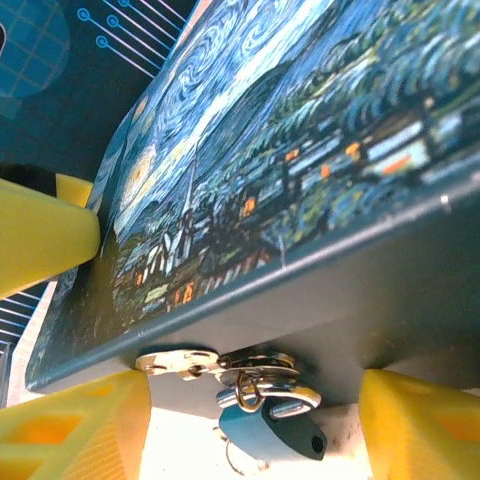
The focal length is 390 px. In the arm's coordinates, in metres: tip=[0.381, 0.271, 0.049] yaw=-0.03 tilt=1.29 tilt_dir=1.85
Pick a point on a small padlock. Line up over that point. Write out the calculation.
Small padlock: at (272, 440)
Spot straight below the gripper: (254, 389)
Offset right in the image ≈ -0.011 m, ignoring height (the point only appears right of the landing spot because of the viewpoint)
Offset up in the image ≈ -0.006 m
Image right, in the arm's axes = (cos(yaw), sin(yaw)) = (cos(-0.03), sin(-0.03)) = (1.000, -0.030)
Image up, in the arm's axes = (-sin(yaw), cos(yaw)) = (0.030, 1.000)
Move = offset right * image right + offset up * image up = -0.011 * (1.000, -0.030) + (-0.006) * (0.030, 1.000) = (-0.011, -0.006) m
Goal = tip + move = (0.381, 0.271) + (-0.011, -0.006) = (0.370, 0.265) m
Length of the move = sqrt((-0.011)^2 + (-0.006)^2) = 0.013 m
Lined up already (within 0.02 m)? 0.013 < 0.02, so yes
